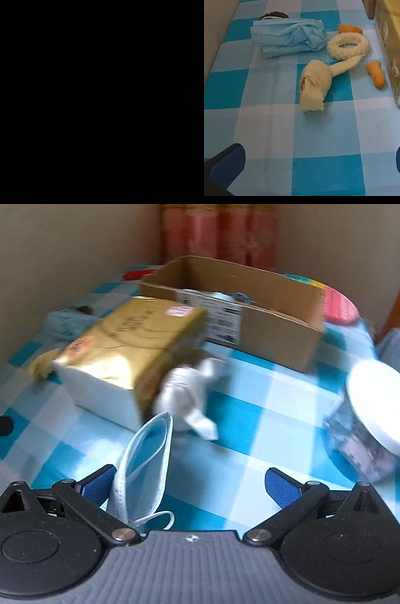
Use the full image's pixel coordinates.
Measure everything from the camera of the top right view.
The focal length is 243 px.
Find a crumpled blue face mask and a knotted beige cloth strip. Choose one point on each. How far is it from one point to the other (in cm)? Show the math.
Crumpled blue face mask: pixel (289, 35), depth ≈ 26.7 cm
Knotted beige cloth strip: pixel (317, 84), depth ≈ 21.4 cm
Offset in the image plane ≈ 6.5 cm
Depth offset = 26.7 − 21.4 = 5.3 cm
Straight-line distance = √(offset in the image plane² + depth offset²) = √(6.5² + 5.3²) = 8.4 cm
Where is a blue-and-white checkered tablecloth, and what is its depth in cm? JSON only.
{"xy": [323, 177], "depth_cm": 18.1}
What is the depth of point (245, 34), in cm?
32.1
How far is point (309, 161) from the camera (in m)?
0.19
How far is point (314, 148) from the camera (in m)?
0.20
